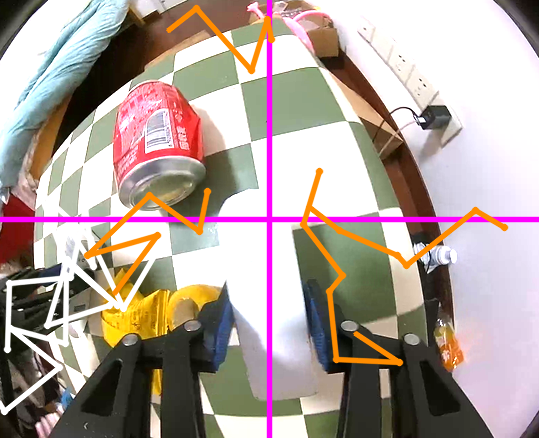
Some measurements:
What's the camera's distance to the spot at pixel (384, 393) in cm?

10.9 cm

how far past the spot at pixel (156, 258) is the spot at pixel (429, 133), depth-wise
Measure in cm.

21.7 cm

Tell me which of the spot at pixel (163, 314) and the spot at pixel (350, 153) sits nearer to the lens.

the spot at pixel (163, 314)

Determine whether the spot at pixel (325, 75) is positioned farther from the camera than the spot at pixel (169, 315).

yes

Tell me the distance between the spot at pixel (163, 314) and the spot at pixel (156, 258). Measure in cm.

5.5 cm

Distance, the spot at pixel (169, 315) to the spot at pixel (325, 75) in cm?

23.7 cm

